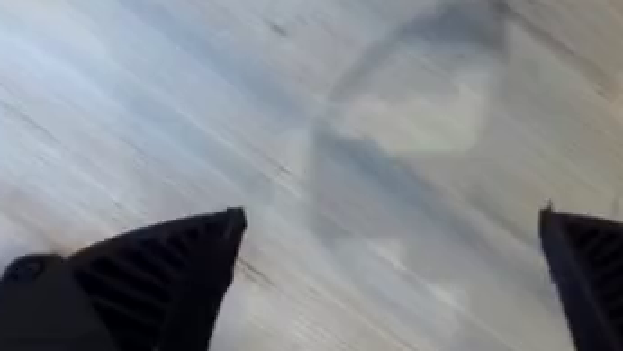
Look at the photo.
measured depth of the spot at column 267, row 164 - 372mm
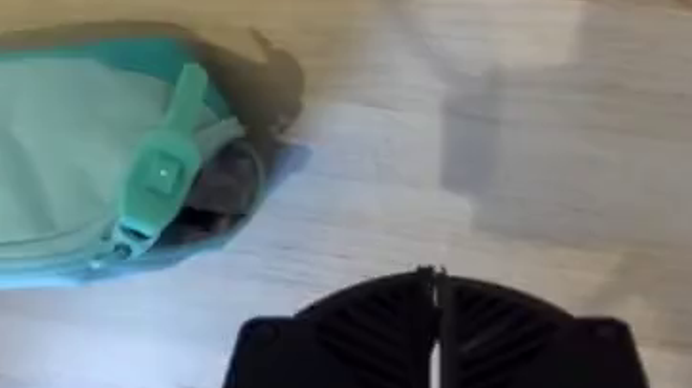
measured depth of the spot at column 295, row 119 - 277mm
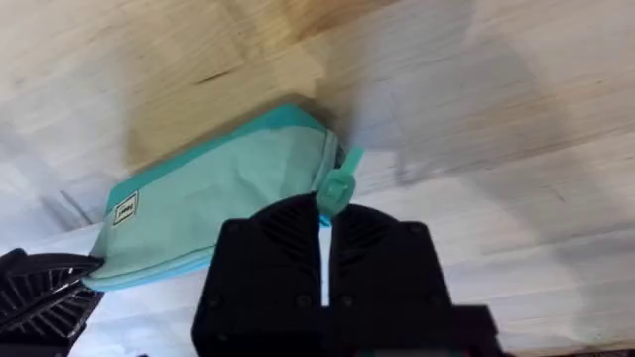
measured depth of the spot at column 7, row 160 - 351mm
